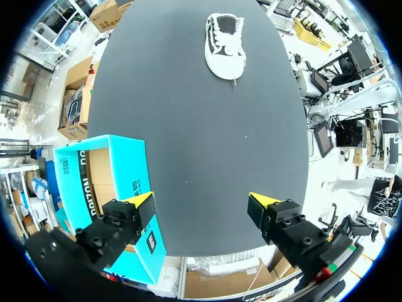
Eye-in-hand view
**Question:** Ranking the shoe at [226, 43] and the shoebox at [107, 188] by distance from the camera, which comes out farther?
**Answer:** Probably the shoebox.

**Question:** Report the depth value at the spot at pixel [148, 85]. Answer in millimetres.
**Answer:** I'd estimate 307 millimetres.

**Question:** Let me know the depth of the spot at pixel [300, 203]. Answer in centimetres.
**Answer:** The spot at pixel [300, 203] sits about 32.3 centimetres away.

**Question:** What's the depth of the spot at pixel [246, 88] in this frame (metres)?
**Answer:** It's roughly 0.315 metres from the lens.

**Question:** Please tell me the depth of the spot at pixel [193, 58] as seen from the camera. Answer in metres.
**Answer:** Depth: 0.310 metres.

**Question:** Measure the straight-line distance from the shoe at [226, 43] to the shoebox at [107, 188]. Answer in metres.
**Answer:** approx 0.499 metres

